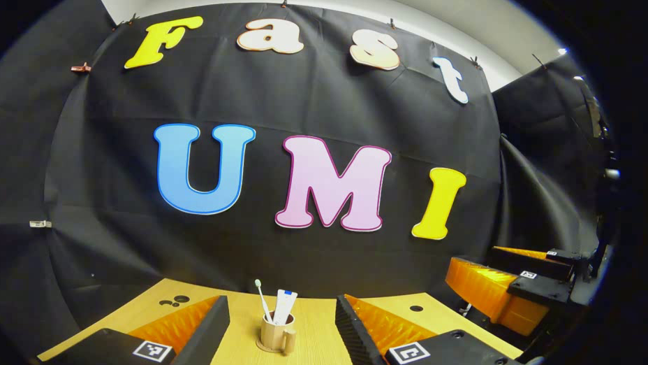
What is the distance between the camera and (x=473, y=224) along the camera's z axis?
2.589 feet

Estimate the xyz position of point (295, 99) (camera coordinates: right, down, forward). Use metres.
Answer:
(-0.083, -0.305, 0.674)

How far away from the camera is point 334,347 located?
404mm

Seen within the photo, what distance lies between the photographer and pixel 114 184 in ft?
1.640

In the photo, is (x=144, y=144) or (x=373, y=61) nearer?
(x=144, y=144)

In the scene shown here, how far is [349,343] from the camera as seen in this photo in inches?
3.91

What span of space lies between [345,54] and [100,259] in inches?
48.08

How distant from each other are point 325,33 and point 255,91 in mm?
432

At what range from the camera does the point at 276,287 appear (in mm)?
674

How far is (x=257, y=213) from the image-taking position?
63.9cm

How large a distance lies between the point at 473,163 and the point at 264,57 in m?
0.926

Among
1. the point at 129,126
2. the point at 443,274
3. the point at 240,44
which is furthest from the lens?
the point at 443,274

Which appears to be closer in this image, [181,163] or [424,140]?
[181,163]

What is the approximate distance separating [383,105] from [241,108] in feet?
1.561

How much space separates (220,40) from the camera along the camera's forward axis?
0.633 meters

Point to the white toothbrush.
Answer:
(263,302)

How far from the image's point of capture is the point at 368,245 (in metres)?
0.711

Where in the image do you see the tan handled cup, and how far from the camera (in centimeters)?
(276, 334), 37.5 centimeters

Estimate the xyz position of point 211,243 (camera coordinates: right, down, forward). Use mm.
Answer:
(-354, 219, 618)
